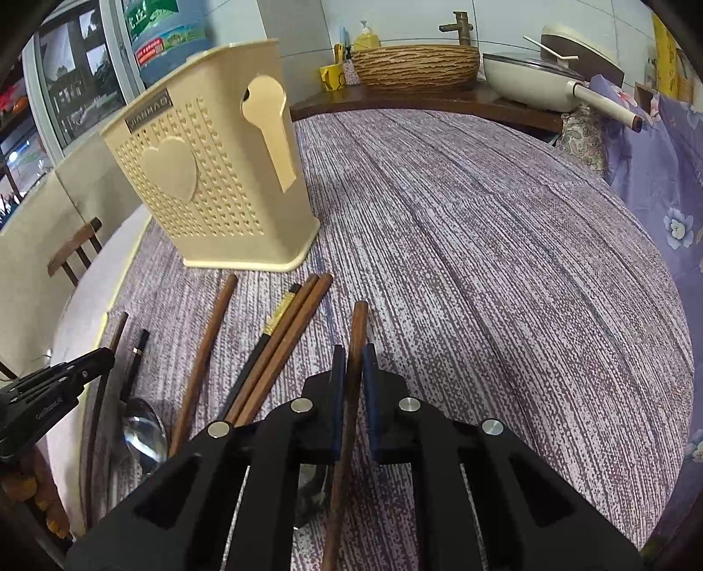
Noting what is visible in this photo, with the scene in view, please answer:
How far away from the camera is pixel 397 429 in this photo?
2.67 inches

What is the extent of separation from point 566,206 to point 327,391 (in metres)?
0.262

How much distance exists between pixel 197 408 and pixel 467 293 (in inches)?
7.01

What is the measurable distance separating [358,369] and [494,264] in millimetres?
115

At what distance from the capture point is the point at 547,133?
17.36 inches

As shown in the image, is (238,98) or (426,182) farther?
(426,182)

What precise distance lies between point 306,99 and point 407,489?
1.004m

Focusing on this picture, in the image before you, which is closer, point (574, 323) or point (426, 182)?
point (574, 323)

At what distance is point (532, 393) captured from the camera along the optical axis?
0.347ft

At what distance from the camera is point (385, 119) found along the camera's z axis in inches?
16.02

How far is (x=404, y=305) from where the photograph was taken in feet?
0.514

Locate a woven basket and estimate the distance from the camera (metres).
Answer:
(415, 64), 0.477 metres

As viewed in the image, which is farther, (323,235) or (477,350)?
(323,235)

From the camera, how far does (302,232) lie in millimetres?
195

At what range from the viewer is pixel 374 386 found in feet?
0.284

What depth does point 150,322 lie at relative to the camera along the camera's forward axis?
184 millimetres

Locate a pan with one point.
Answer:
(541,79)

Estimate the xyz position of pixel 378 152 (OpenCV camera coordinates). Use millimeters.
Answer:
(33, -164, 308)

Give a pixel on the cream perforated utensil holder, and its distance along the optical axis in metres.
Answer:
[211,185], 0.143 metres

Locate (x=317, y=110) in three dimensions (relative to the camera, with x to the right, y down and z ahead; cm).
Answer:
(-9.7, -48.5, 63.7)
